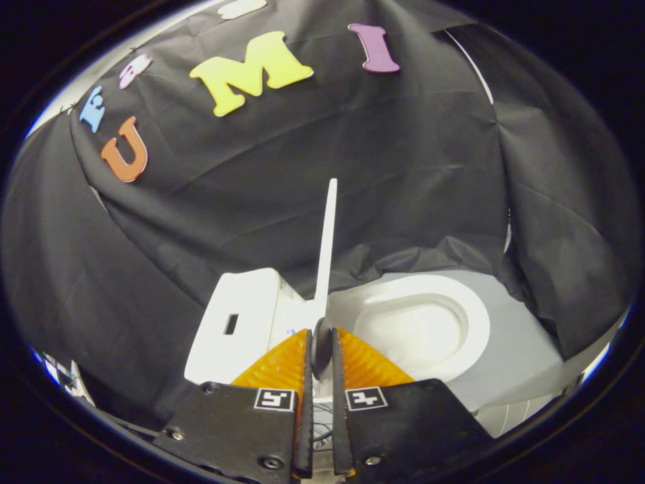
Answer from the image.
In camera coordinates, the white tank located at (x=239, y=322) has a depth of 43.0 cm.
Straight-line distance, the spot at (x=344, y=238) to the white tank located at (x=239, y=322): 78.9 cm.
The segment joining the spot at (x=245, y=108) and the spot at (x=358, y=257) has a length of 104.3 cm.
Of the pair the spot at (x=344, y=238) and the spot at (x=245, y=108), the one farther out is the spot at (x=344, y=238).
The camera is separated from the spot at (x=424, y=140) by 74.9 cm.
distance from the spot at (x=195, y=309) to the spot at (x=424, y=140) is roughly 165.1 cm
